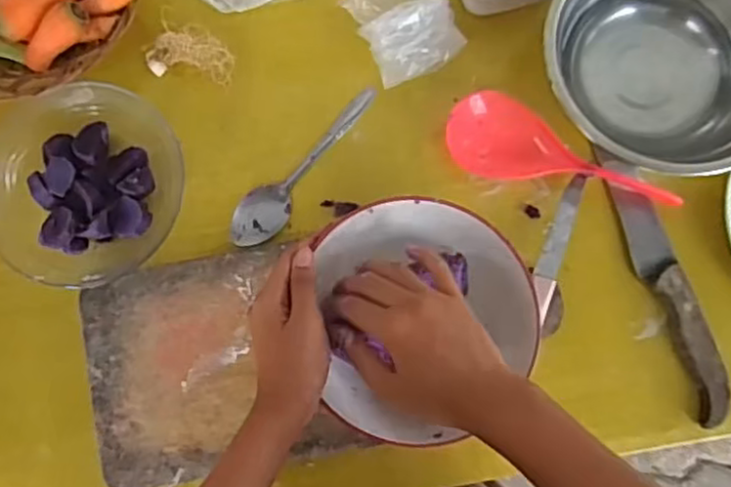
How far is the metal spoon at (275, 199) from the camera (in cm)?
58.5
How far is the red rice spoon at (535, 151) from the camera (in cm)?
56.9
